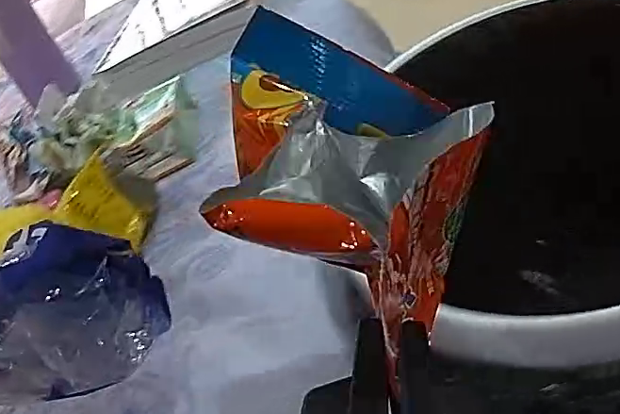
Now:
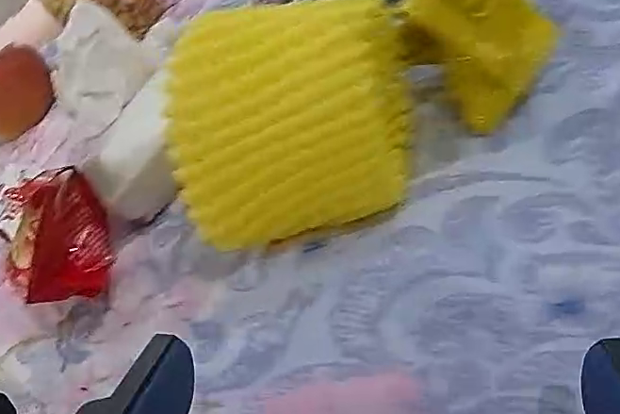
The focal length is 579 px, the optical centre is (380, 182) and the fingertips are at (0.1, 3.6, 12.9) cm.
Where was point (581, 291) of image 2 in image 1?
[133, 408]
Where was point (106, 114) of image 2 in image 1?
out of view
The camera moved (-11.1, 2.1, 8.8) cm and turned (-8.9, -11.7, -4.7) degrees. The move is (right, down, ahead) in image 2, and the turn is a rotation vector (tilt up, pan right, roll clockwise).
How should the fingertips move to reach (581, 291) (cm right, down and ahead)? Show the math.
In image 1: (133, 408)
Lens distortion: too large to triangulate
Depth by eye ~ 13.8 cm
Right of the camera ~ 5.1 cm
Down from the camera ~ 2.7 cm
From the fingertips = (right, down, depth) - fingertips = (5.1, 2.7, 13.8) - (0.1, 3.6, 12.9) = (5.0, -0.9, 0.9) cm
Would closing now pinch that exact spot? maybe
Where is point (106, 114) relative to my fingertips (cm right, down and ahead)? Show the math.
In image 1: out of view, so can't triangulate
Depth by eye ~ 26.2 cm
Right of the camera ~ -13.5 cm
Down from the camera ~ -3.4 cm
From the fingertips = (right, down, depth) - fingertips = (-13.5, -3.4, 26.2) - (0.1, 3.6, 12.9) = (-13.6, -7.0, 13.3) cm
Would closing now pinch that exact spot? no
